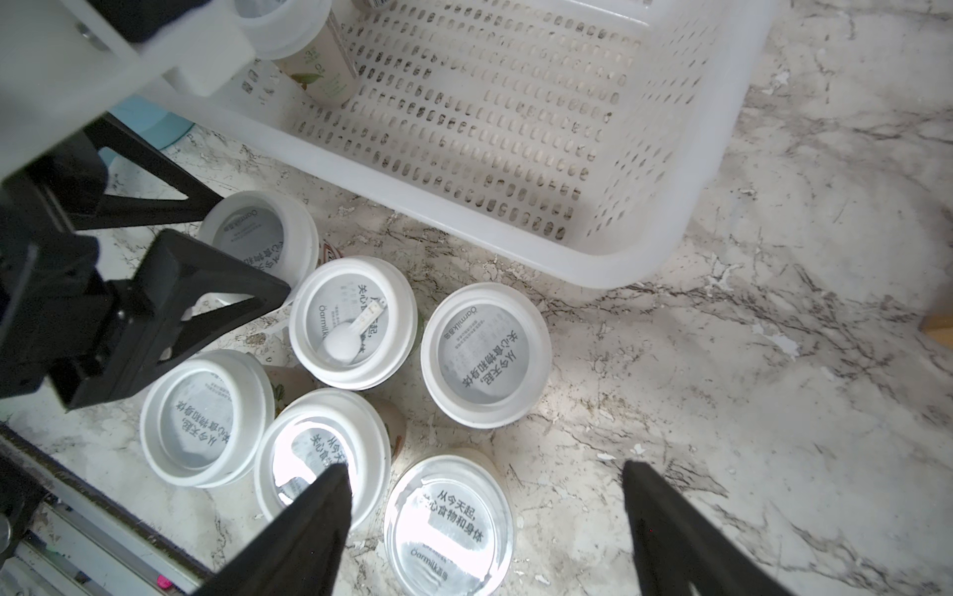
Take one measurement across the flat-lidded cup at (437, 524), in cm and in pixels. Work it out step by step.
Real size: about 6.9 cm
Edge pixels: (383, 524), (513, 524)
Size in pixels = 513 - 383 = 130 px
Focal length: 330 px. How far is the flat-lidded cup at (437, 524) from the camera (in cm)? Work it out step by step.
Depth = focal length * real size / size in pixels = 330 * 6.9 / 130 = 17.5 cm
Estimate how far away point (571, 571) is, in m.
0.221
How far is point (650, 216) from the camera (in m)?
0.149
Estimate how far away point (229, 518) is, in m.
0.252
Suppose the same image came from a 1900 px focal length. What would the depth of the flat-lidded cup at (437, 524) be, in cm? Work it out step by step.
Depth = focal length * real size / size in pixels = 1900 * 6.9 / 130 = 100.8 cm
